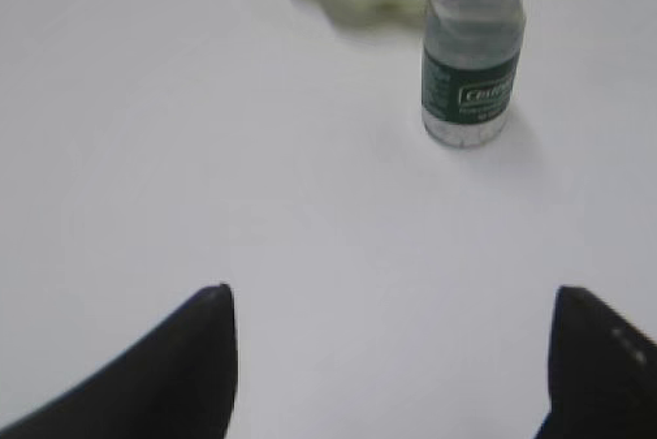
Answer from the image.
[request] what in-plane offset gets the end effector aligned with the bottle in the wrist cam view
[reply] Right by 51 mm, then up by 14 mm.
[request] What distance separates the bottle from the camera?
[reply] 355 mm.
